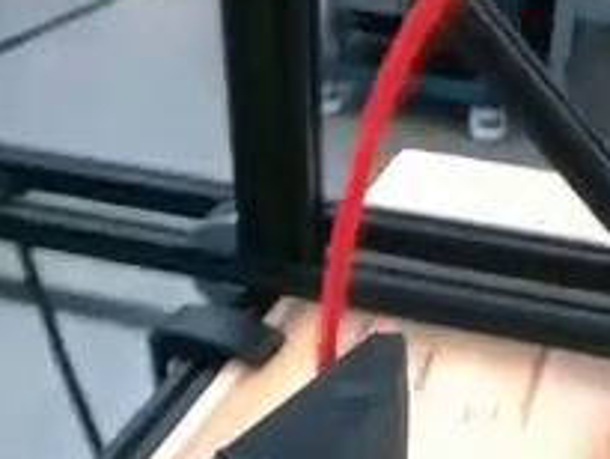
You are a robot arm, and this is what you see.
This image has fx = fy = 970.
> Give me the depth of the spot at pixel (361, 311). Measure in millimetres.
483 millimetres
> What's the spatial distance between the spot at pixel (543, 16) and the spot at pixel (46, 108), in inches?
50.9 inches
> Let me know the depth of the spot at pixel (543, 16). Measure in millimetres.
2407 millimetres
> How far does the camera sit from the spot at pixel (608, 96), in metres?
2.571 metres
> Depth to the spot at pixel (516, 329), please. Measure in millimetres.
451 millimetres
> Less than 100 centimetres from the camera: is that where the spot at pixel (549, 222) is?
yep
